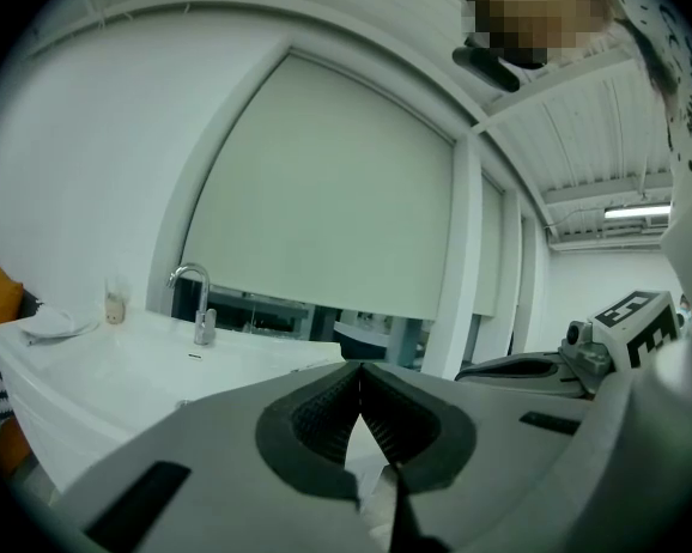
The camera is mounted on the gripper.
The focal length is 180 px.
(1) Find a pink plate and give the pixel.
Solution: Not in this picture.
(2) For this image, determine the depth of the surface at <467, 200>.
Solution: 1.124 metres.
(3) How far is the surface at <358, 174> from me, looking through this camera?
Solution: 0.917 metres.
